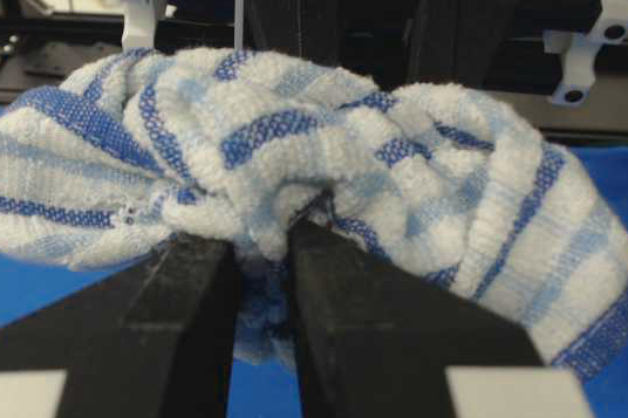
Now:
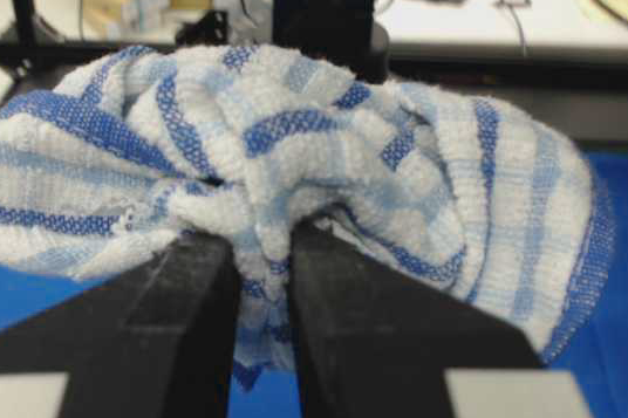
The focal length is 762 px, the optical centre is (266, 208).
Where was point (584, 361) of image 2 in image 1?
[618, 387]
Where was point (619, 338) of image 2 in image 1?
out of view
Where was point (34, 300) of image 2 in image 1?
[14, 313]
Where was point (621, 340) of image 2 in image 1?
out of view
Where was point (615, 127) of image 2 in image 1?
out of view
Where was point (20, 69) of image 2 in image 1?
[7, 46]
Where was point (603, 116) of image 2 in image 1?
out of view
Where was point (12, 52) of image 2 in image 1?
out of view
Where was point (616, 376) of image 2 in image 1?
out of view
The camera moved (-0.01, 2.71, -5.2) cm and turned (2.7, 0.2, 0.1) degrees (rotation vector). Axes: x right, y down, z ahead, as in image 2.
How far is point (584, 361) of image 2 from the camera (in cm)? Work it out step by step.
Match in image 1: (618, 387)
Lens distortion: small
Corrected for the turn = (618, 387) rotated by (-2.7, -0.2, -0.1) degrees = (619, 424)
Shift in y = 424 - 361 = 63 px
Pixels from centre = 424 - 208 = 216 px
Depth = (focal length · move down - pixels from centre · move ahead) / shift = (762 · 2.71 - 216 · (-5.2)) / 63 = (2065.02 - (-1123.2)) / 63 = 3188.22 / 63 = 50.6 cm
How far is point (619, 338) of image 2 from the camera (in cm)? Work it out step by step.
Match in image 1: out of view, so can't triangulate
Estimated depth ≈ 51.4 cm
